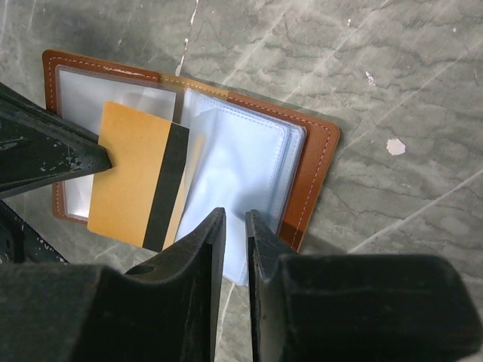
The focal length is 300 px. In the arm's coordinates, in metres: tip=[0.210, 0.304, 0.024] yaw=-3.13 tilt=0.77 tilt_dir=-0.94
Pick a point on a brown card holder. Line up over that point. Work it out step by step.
Brown card holder: at (322, 132)
Where the gripper would land: (246, 208)
Offset right in the picture ≈ 0.034 m
Offset up in the picture ≈ 0.042 m
Picture right, in the arm's axes = (cos(yaw), sin(yaw)) = (cos(-3.13), sin(-3.13)) = (-1.000, -0.012)
Picture up, in the arm's axes = (-sin(yaw), cos(yaw)) = (0.012, -1.000)
Move = offset right * picture right + offset up * picture up = 0.034 * (-1.000, -0.012) + 0.042 * (0.012, -1.000) = (-0.033, -0.042) m
Goal = tip + move = (0.210, 0.304) + (-0.033, -0.042) = (0.177, 0.262) m
Distance to move = sqrt((-0.033)^2 + (-0.042)^2) = 0.053 m
Lined up to begin with (within 0.02 m)? 0.053 >= 0.02, so no
